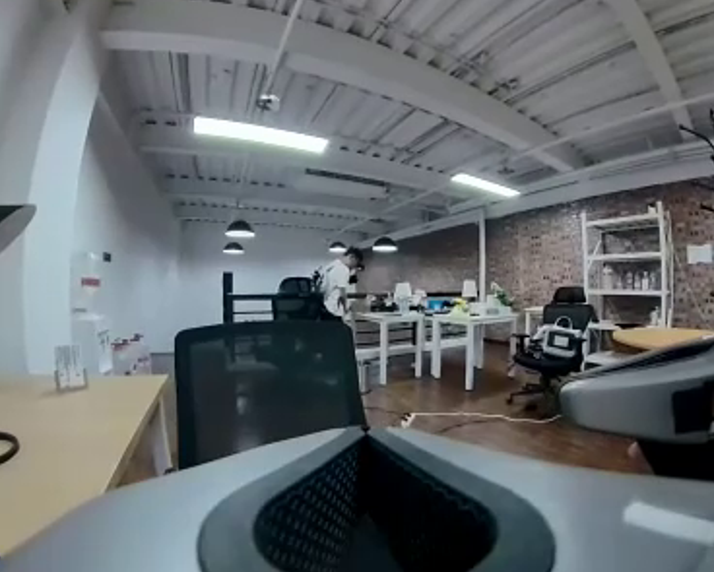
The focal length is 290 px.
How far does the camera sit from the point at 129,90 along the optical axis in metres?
2.09

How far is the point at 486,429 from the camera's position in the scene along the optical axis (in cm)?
200.9

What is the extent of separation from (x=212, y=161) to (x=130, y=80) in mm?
1919

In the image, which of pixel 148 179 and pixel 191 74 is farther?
pixel 148 179

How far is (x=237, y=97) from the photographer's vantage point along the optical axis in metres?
2.56

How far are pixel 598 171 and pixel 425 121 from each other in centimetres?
258.7

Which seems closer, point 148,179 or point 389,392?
point 389,392

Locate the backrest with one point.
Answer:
[272, 381]

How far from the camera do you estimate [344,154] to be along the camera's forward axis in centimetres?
390.9

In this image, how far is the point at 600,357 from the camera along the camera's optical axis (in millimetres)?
3097

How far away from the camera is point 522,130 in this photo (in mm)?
2728

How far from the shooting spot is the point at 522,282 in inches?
183.55

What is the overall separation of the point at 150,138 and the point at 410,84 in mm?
2936

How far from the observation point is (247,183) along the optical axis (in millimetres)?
4696

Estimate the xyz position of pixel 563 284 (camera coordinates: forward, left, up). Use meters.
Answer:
(4.013, -3.215, 0.032)

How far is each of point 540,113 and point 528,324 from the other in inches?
117.62

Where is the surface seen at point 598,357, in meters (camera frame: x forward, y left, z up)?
(3.105, -3.123, -0.929)

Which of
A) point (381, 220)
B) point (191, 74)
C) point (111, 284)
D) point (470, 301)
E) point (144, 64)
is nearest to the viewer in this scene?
point (144, 64)
